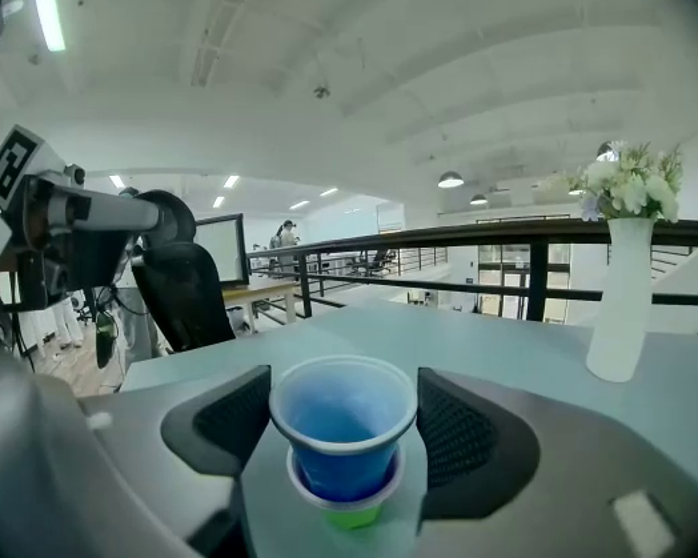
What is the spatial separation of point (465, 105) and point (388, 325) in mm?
4364

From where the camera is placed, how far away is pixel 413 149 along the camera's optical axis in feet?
13.914

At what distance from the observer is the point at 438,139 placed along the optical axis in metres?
3.723

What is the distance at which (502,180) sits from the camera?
14.228 feet

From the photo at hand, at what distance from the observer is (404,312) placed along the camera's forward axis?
0.640 meters

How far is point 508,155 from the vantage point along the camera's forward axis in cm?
361.9

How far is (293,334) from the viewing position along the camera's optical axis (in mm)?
518

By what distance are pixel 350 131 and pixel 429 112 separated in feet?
5.122

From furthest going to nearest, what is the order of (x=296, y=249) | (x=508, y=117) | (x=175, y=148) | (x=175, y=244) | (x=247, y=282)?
(x=508, y=117) > (x=175, y=148) > (x=296, y=249) > (x=247, y=282) > (x=175, y=244)

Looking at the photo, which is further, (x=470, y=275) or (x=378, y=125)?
(x=470, y=275)

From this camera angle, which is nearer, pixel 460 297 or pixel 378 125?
pixel 378 125

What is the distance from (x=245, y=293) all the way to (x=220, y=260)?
273 mm

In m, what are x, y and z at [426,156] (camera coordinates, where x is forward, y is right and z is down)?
(4.489, 1.997, -3.115)

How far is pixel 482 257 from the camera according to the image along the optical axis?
6.295m

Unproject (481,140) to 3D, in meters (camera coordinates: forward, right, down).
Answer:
(3.469, 2.954, -3.053)

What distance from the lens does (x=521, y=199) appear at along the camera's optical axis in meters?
4.129

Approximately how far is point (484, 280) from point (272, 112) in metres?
7.517

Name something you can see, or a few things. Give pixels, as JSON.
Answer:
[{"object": "blue cup", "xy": [343, 433]}]
